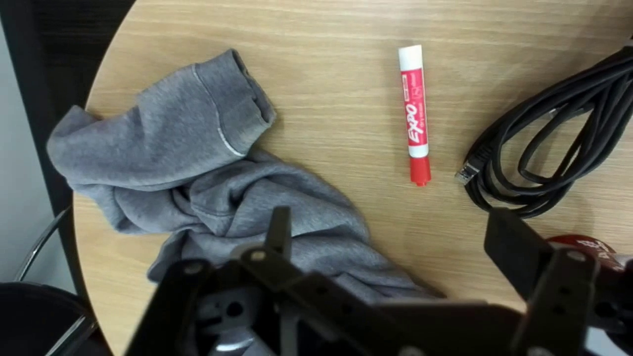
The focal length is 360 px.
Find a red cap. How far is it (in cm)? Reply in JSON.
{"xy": [421, 166], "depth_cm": 31.6}
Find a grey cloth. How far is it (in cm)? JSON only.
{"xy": [163, 162], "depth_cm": 34.2}
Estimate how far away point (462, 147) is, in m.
0.32
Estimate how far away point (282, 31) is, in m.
0.32
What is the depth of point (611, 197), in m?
0.31
